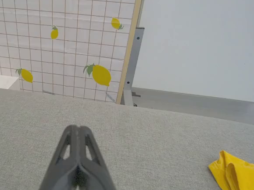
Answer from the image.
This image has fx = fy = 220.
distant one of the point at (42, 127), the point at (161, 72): point at (161, 72)
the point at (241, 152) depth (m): 0.383
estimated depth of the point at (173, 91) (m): 1.196
